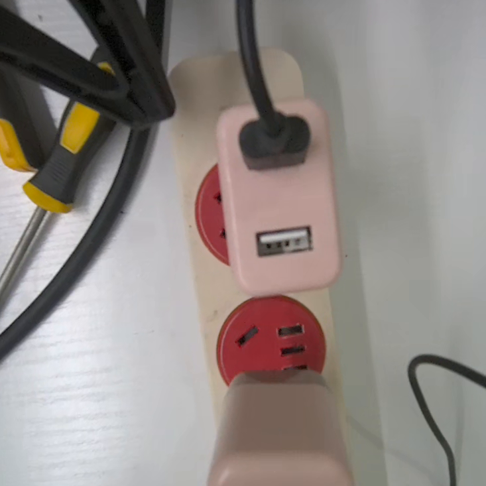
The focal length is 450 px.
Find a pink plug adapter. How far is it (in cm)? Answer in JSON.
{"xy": [279, 203], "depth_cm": 10.0}
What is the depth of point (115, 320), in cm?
17.9
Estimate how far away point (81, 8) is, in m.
0.10
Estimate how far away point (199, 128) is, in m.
0.15
